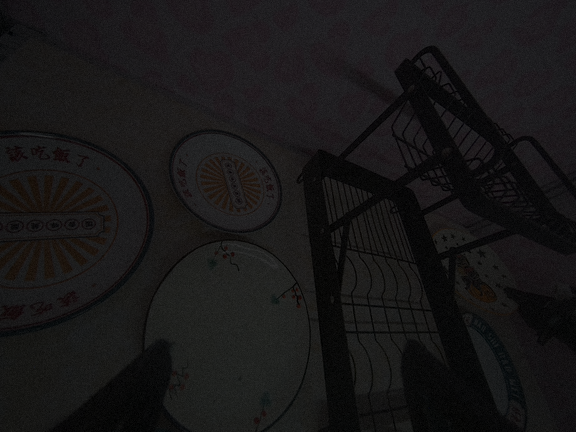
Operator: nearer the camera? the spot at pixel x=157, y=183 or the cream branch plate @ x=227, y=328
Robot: cream branch plate @ x=227, y=328
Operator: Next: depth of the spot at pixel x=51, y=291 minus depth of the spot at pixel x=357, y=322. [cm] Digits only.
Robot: -17.5
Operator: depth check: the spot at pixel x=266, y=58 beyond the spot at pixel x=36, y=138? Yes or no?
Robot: yes
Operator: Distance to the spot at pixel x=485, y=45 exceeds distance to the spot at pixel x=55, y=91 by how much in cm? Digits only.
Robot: 9.2
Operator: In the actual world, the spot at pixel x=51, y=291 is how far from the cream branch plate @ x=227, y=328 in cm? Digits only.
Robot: 17.4
